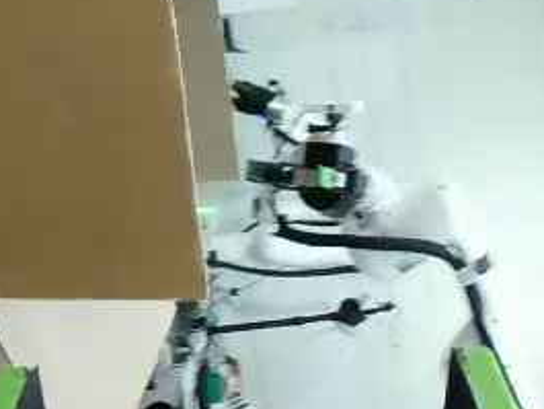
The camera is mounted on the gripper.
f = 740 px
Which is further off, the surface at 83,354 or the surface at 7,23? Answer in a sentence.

Comparing how far the surface at 83,354 and the surface at 7,23 are from the camera, the farther is the surface at 83,354.

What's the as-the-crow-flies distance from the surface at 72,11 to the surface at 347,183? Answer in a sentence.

Measured point to point, the surface at 72,11 and the surface at 347,183 are 65.2 cm apart.

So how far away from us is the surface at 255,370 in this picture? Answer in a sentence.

The surface at 255,370 is at a depth of 356.8 cm.

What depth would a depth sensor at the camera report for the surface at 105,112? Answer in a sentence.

The range from the camera to the surface at 105,112 is 34.5 cm.

